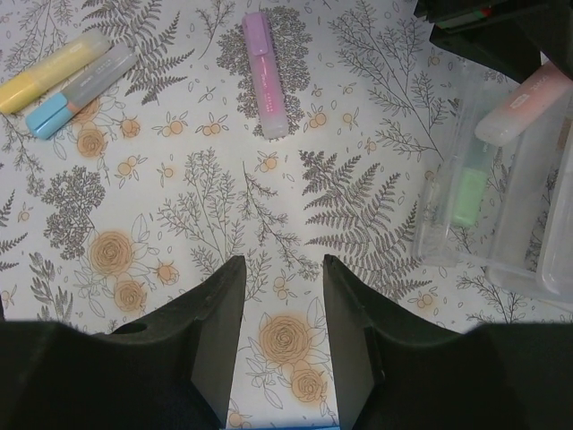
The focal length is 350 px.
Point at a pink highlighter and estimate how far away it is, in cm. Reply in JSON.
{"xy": [269, 94], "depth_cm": 30.7}
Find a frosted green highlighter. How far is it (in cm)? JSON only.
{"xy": [480, 156], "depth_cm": 30.6}
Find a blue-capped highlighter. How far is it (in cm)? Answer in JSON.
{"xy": [60, 107], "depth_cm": 31.4}
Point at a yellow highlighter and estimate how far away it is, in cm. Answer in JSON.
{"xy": [45, 75], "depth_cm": 32.0}
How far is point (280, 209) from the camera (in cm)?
31.0
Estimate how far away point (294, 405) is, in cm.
29.1
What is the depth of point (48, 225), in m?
0.32
